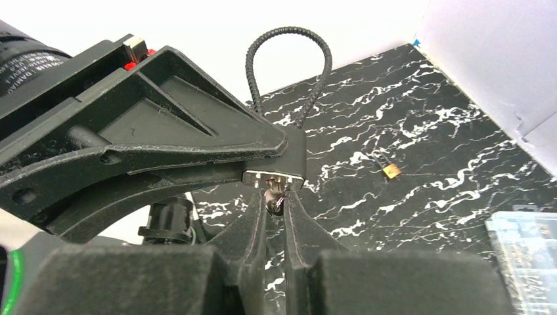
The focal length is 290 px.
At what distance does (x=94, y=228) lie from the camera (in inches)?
5.83

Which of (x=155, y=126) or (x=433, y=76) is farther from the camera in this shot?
(x=433, y=76)

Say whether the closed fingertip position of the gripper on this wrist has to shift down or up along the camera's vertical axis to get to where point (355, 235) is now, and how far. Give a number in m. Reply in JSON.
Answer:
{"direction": "down", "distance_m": 0.124}

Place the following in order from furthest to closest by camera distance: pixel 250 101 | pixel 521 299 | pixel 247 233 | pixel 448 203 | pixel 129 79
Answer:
pixel 250 101, pixel 448 203, pixel 521 299, pixel 129 79, pixel 247 233

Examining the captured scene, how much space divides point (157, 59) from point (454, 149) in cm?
66.8

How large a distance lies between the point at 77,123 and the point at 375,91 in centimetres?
70.1

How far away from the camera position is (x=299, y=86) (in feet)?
2.40

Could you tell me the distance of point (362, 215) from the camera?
1.833ft

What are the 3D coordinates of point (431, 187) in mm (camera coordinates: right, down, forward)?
(317, 56, 587)

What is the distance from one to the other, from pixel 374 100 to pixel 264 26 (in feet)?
1.04

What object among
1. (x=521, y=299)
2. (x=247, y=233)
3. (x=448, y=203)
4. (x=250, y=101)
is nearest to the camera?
(x=247, y=233)

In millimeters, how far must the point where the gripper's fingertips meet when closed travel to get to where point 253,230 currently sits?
58

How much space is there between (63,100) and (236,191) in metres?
0.47

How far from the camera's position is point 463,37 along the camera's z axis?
0.69 metres

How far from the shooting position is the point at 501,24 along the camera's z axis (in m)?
0.60

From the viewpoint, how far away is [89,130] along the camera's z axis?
12.4cm

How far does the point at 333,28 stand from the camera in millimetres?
692

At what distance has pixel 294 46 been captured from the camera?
690 mm

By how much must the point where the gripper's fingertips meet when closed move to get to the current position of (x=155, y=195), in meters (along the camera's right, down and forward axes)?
(-0.065, 0.000, 0.005)

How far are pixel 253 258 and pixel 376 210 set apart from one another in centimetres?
54.2

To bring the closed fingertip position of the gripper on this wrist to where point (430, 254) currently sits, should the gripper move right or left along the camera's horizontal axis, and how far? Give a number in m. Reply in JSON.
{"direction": "right", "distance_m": 0.020}

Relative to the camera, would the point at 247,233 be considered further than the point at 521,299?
No

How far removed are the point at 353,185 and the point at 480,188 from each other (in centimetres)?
26.2

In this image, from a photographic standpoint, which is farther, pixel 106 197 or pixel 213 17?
pixel 213 17

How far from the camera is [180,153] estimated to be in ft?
0.42

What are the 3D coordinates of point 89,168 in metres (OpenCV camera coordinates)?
(-0.079, 0.003, 0.117)

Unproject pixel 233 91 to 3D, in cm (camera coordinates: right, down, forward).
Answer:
(-11.3, -17.2, 71.1)
